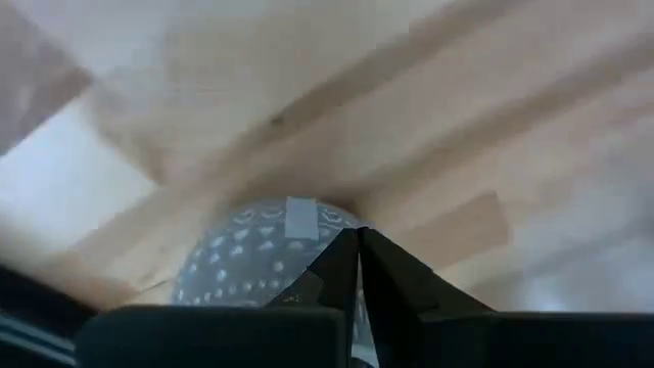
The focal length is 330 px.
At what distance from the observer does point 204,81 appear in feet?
0.352

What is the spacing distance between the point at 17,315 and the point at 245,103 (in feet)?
0.504

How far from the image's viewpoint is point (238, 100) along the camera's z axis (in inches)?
4.44

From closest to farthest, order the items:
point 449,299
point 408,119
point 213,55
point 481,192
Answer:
point 449,299 < point 213,55 < point 408,119 < point 481,192

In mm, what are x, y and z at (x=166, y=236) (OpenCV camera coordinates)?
(-75, 23, 151)

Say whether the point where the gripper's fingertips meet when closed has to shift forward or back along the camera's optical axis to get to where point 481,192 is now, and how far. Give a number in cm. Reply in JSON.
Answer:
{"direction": "forward", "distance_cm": 4.0}

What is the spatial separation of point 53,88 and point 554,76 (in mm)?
169

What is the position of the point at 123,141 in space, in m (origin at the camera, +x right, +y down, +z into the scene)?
(-0.075, -0.016, 0.119)

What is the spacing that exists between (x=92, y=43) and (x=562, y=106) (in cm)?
16.2

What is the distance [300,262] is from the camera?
4.08 inches

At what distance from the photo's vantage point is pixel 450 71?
112 mm

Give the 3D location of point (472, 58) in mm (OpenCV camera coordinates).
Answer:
(48, -43, 110)

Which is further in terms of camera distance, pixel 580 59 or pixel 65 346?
pixel 65 346

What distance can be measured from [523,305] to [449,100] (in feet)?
0.571

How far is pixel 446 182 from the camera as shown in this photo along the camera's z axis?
14.4 cm

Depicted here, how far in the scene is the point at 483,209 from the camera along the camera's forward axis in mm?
157

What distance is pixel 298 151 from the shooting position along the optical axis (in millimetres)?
128

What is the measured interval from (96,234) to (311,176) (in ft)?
0.330

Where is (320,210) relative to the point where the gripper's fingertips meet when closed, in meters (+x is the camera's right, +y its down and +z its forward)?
(-0.014, -0.010, 0.016)

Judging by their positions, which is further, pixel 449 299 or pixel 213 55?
pixel 213 55

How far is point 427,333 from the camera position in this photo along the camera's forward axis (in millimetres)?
51

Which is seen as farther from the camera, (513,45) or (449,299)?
(513,45)

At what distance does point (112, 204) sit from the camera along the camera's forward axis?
0.449 ft

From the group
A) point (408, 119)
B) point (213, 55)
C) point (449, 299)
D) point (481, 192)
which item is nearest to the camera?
point (449, 299)

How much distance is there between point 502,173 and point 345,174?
2.71 inches

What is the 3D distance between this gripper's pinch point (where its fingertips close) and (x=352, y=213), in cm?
4.3

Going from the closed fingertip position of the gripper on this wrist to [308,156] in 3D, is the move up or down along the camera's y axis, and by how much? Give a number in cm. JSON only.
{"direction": "up", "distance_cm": 3.1}
